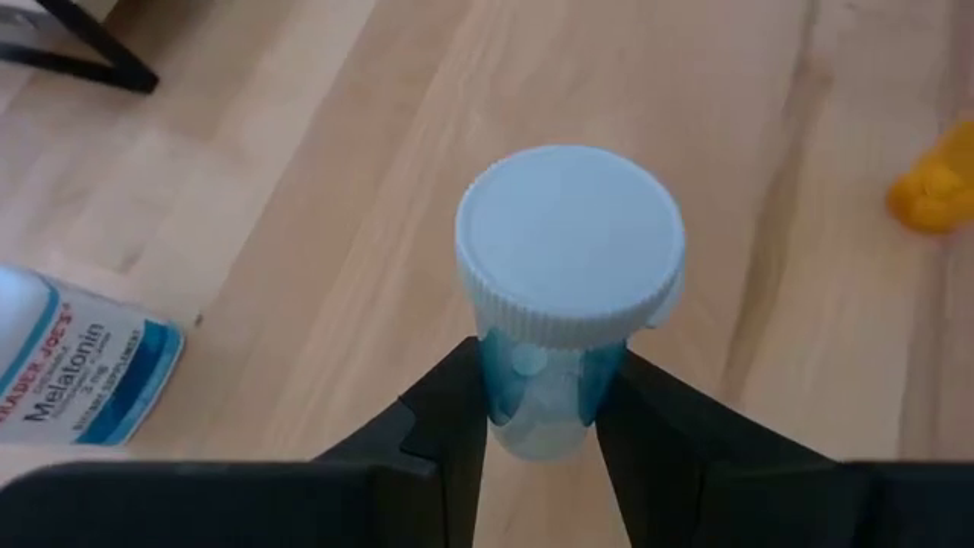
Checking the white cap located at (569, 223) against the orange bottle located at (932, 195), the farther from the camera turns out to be the orange bottle.
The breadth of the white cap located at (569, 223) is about 2.4 cm.
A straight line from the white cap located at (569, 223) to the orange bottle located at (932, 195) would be 15.3 cm long.
